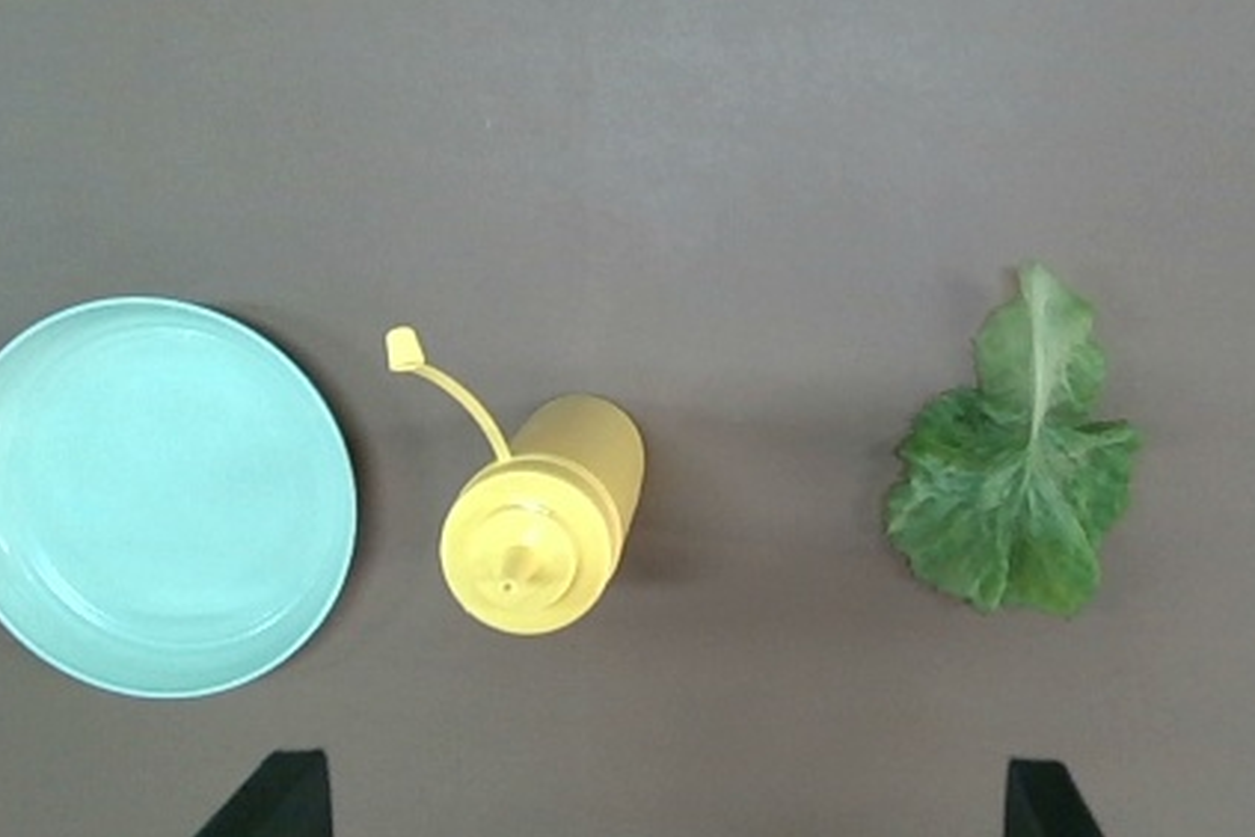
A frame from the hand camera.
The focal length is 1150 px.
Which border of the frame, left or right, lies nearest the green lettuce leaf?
right
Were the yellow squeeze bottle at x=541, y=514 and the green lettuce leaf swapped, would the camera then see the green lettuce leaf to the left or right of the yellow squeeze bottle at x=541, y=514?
left
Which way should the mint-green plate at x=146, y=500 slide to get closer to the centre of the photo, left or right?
right
